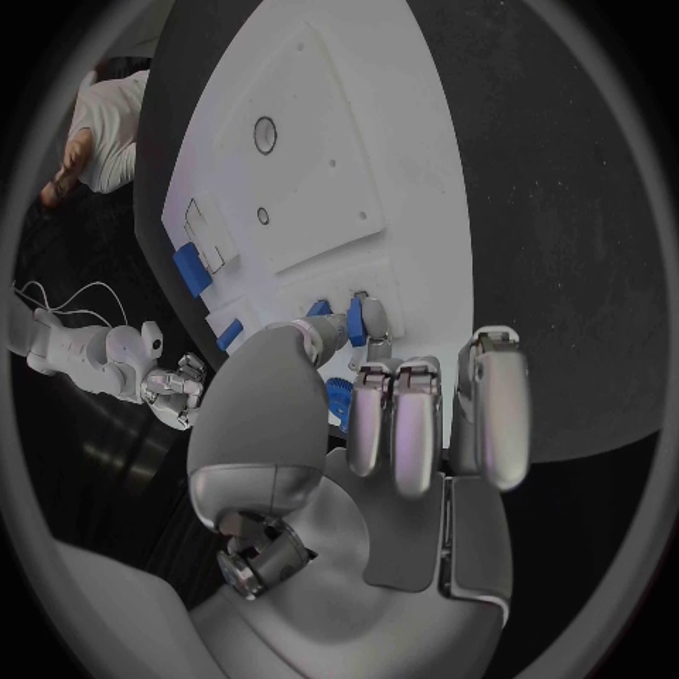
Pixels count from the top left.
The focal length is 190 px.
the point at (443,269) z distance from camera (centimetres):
11
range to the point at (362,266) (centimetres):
13
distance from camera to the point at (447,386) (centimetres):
16
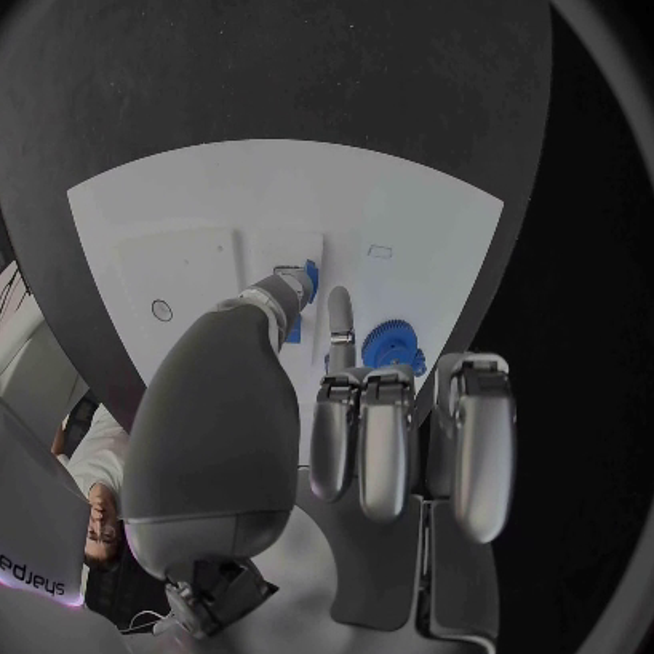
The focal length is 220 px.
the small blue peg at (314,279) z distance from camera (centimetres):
16
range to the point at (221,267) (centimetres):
15
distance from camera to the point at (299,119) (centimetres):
12
